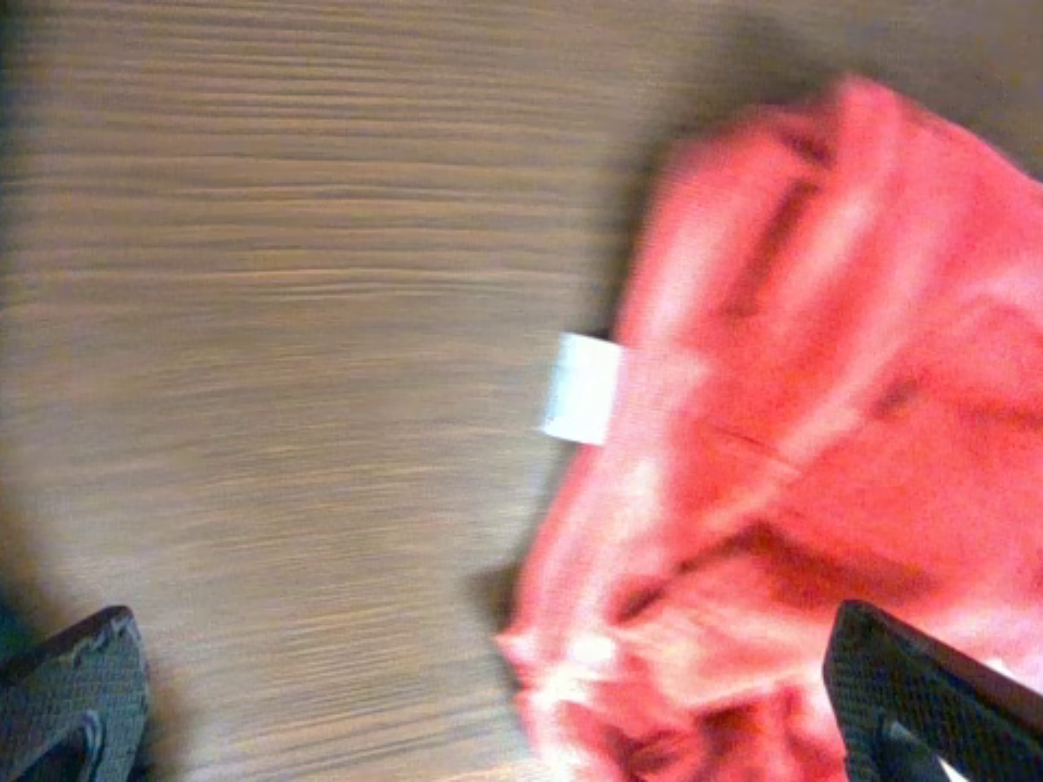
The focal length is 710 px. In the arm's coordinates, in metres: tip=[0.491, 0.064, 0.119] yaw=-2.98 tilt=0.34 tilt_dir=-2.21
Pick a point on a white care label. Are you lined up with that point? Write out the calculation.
White care label: pixel (587, 357)
Spot straight below the gripper: (386, 411)
Gap right in the picture ≈ 0.064 m
Gap up in the picture ≈ 0.015 m
Picture right, in the arm's axes = (cos(yaw), sin(yaw)) = (cos(-2.98), sin(-2.98)) = (-0.987, -0.161)
Picture up, in the arm's axes = (-sin(yaw), cos(yaw)) = (0.161, -0.987)
Move = gap right × picture right + gap up × picture up = 0.064 × (-0.987, -0.161) + 0.015 × (0.161, -0.987) = (-0.061, -0.025) m
New position = tip + move = (0.491, 0.064) + (-0.061, -0.025) = (0.430, 0.039) m
Length of the move = √((-0.061)² + (-0.025)²) = 0.066 m
Lined up (within 0.02 m)? 0.066 ≥ 0.02, so no
